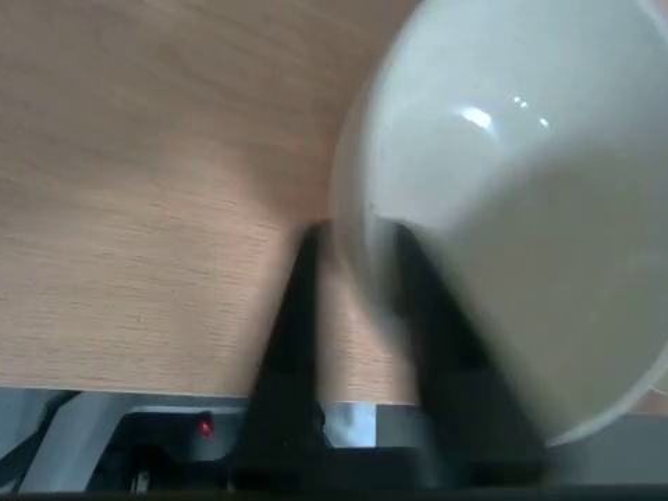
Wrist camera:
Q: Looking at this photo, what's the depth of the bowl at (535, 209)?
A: Approximately 16.9 cm.
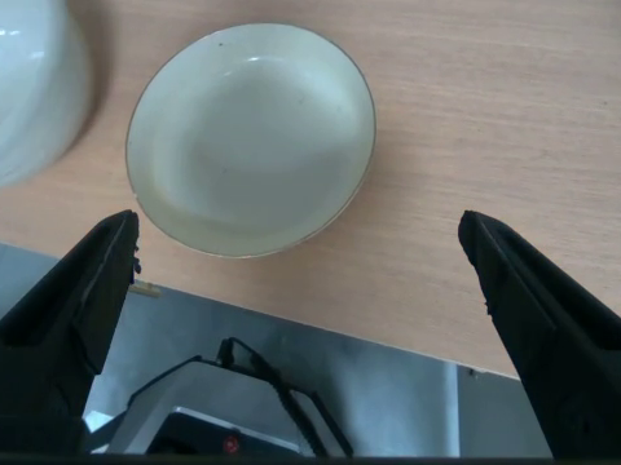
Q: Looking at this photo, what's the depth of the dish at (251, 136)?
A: Approximately 26.1 cm.
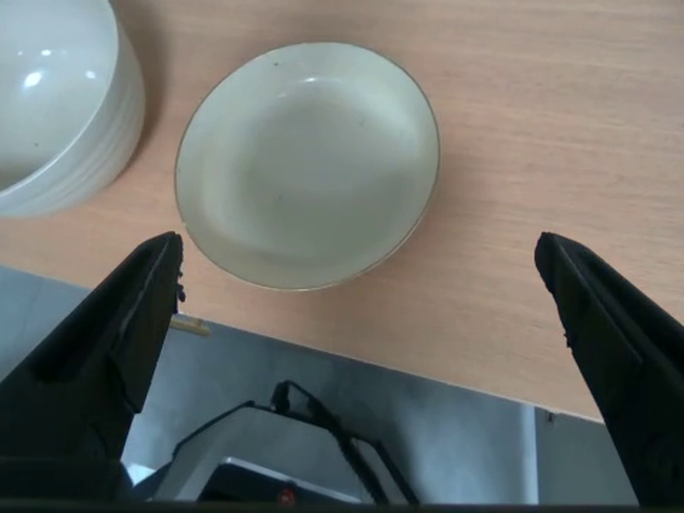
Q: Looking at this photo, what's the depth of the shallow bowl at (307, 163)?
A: Approximately 27.5 cm.
